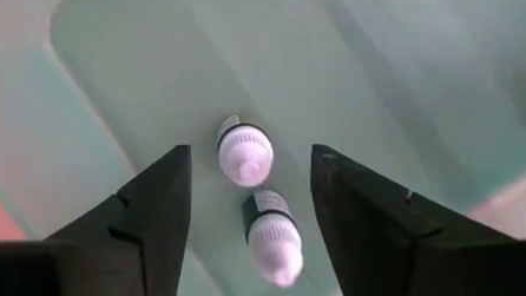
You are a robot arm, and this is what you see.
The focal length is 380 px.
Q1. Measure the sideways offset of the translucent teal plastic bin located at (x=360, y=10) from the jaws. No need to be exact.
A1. 5 cm to the right.

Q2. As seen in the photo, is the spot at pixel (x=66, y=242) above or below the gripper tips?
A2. Below.

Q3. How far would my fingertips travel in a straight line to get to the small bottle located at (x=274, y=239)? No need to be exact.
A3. 3 cm.

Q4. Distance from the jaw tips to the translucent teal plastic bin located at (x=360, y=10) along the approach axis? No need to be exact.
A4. 6 cm.

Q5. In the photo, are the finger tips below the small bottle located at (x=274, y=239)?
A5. No.

